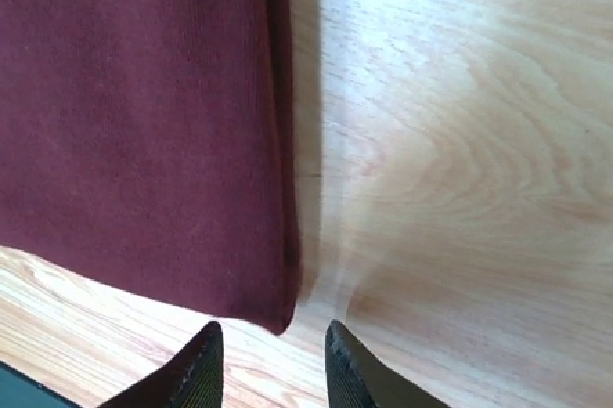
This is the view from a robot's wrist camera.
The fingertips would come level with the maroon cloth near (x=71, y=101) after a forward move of 4.6 cm.
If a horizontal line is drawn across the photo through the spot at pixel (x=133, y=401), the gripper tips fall above it.
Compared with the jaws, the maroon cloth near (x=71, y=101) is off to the left.
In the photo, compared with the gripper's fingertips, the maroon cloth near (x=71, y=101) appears higher.
